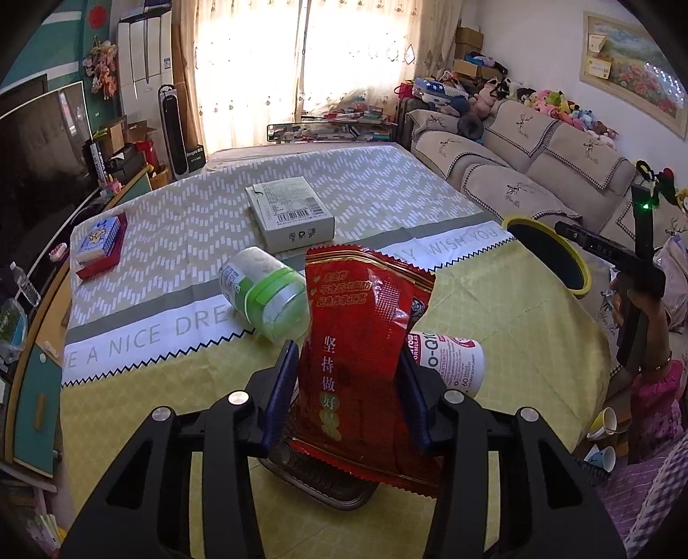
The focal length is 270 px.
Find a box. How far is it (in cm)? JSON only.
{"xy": [290, 213], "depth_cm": 26.8}
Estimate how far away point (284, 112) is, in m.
2.25
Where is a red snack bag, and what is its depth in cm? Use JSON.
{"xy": [361, 361], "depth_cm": 10.1}
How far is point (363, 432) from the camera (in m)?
0.10
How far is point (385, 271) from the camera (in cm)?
11.3
